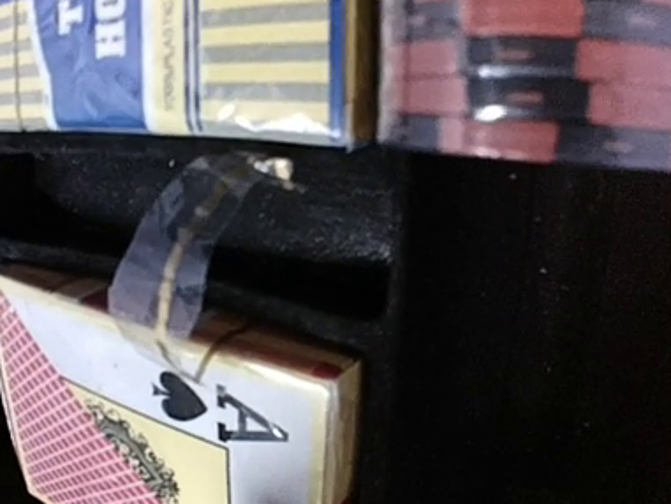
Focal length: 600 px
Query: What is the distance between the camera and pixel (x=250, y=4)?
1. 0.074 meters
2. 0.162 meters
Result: 1. 0.074 meters
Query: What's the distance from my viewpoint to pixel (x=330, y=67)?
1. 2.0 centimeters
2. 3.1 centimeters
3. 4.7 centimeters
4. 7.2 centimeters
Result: 4. 7.2 centimeters
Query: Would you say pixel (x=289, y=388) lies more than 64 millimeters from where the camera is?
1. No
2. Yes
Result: 2. Yes
